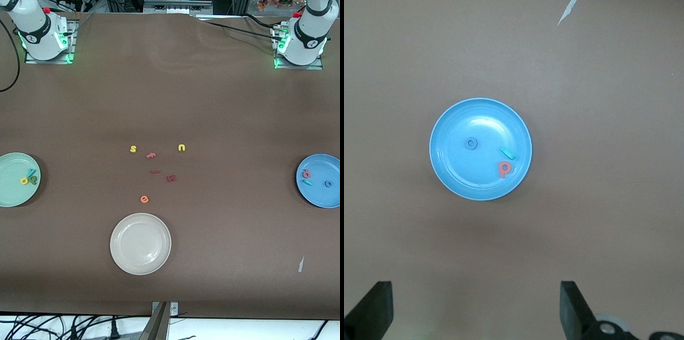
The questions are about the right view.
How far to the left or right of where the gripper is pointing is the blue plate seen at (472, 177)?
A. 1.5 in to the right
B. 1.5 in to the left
B

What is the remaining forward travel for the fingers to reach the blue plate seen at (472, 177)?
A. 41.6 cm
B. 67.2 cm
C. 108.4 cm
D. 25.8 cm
A

